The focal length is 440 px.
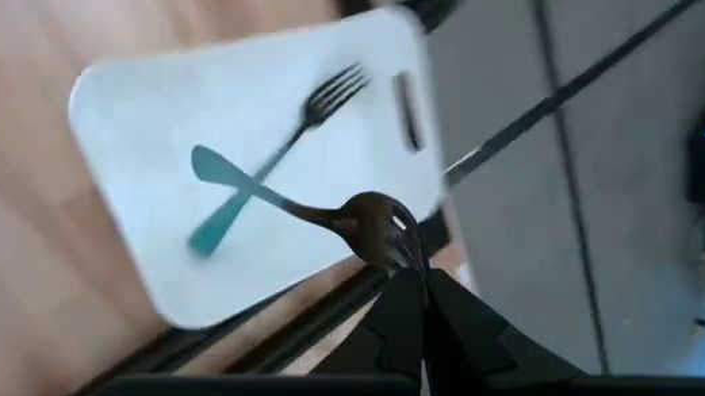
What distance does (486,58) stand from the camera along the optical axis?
4.912 ft

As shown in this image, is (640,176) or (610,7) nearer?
(610,7)

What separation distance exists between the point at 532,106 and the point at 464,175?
42.4 cm

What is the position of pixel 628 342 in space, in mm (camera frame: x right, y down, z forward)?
(1666, 873, 2496)

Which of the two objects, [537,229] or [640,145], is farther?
[640,145]

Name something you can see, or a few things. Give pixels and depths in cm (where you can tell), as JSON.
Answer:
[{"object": "fork", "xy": [380, 231]}, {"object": "white tray", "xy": [144, 260], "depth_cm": 28.5}]

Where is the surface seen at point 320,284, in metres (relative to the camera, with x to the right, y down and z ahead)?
(-0.026, 0.070, 0.356)

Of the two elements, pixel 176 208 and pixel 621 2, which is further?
pixel 621 2

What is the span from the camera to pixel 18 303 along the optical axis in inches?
10.09

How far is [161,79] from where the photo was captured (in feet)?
0.89

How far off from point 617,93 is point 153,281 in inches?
87.59

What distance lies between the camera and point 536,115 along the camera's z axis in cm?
170.3

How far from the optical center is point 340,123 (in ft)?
1.10

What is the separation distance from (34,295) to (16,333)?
0.077 feet

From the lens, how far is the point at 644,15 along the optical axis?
196.8 cm

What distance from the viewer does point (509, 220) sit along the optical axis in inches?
67.79

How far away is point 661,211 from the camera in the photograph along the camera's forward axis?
241.8 cm

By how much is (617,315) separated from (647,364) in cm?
69.4
